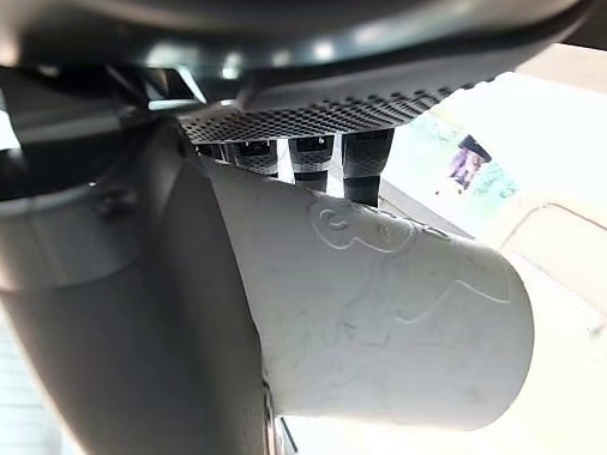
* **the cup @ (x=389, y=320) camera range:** 7.7 cm
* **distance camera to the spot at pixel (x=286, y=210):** 8.0 cm
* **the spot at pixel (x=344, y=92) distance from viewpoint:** 5.8 cm
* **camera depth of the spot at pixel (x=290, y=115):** 7.6 cm
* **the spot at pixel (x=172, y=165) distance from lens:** 5.4 cm
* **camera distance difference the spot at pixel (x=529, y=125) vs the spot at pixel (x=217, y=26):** 51.3 cm
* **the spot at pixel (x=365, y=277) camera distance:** 7.8 cm
